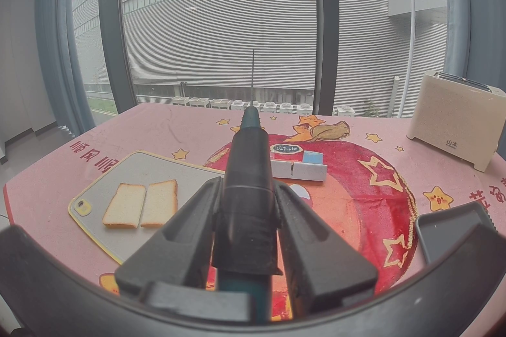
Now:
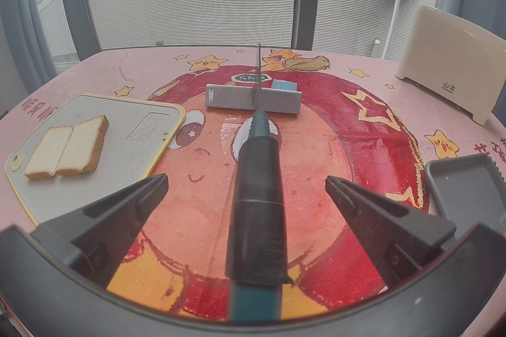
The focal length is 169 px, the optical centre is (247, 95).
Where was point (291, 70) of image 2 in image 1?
[317, 139]
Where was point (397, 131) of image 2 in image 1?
[399, 192]
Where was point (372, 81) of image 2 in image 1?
[384, 145]
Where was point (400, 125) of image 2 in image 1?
[403, 186]
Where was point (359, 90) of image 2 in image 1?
[373, 157]
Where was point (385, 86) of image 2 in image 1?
[395, 149]
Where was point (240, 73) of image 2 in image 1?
[276, 143]
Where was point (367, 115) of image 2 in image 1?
[377, 180]
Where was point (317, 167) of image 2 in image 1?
[336, 223]
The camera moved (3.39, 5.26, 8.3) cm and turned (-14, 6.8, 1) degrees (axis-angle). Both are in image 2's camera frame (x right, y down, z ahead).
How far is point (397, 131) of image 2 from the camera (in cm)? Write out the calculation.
Same point in image 1: (399, 192)
Lens distortion: too large to triangulate
Depth by eye ≈ 16.5 cm
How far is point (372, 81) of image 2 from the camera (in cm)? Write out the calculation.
Same point in image 1: (384, 145)
Lens distortion: too large to triangulate
Depth by eye ≈ 27.2 cm
